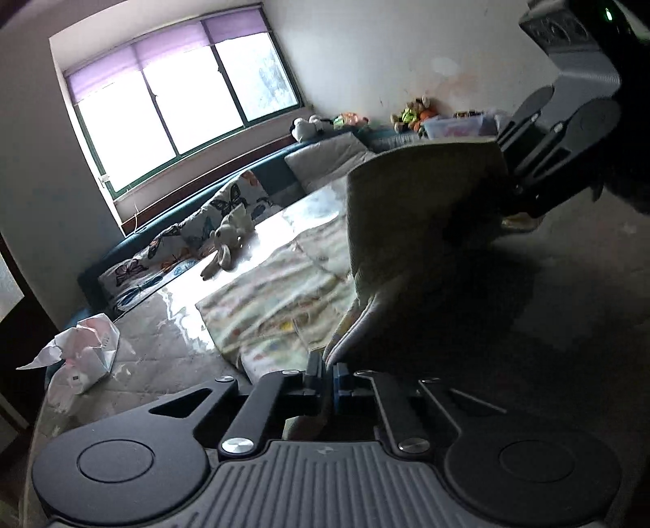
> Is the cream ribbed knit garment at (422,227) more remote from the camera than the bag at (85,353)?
Nope.
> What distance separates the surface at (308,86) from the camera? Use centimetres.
Approx. 252.0 centimetres.
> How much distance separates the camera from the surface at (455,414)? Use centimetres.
Approx. 7.1 centimetres.
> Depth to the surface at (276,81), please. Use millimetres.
Approx. 2527 millimetres.
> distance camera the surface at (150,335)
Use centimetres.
Approx. 39.3 centimetres.
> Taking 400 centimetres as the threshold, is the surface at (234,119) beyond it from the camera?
Nope.
